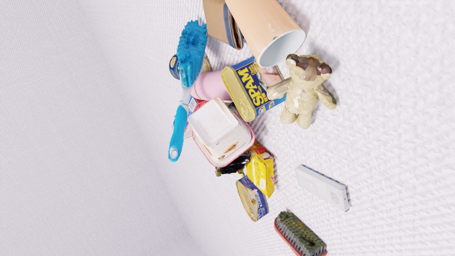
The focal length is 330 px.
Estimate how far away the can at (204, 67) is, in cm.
84.3
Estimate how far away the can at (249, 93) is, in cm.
57.6
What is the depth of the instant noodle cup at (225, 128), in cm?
66.7
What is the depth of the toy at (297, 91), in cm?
50.1
